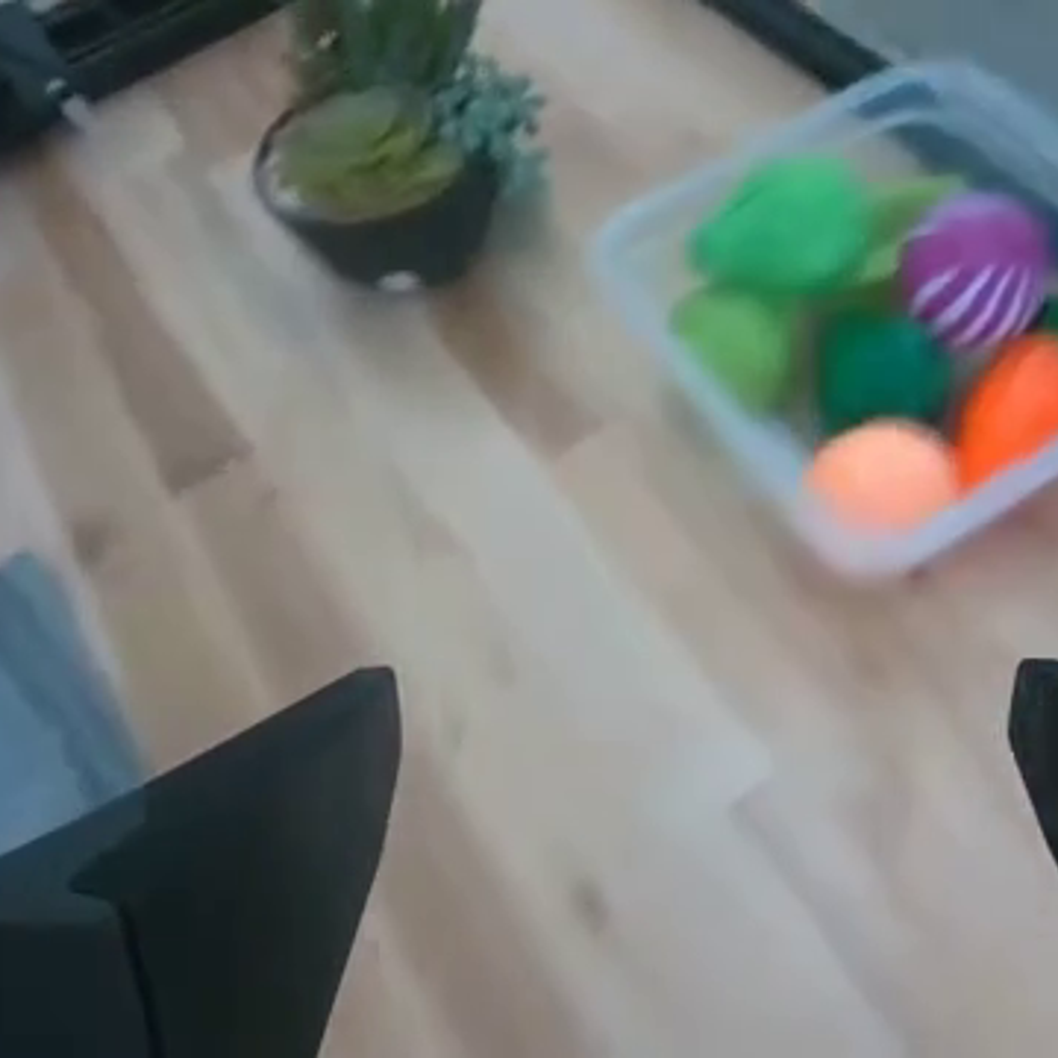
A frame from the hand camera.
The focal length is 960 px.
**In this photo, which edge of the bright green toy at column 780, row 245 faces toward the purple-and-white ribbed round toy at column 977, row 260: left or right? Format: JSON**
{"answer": "right"}

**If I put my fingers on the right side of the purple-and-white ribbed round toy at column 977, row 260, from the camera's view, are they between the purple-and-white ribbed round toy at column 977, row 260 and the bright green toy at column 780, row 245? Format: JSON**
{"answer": "no"}

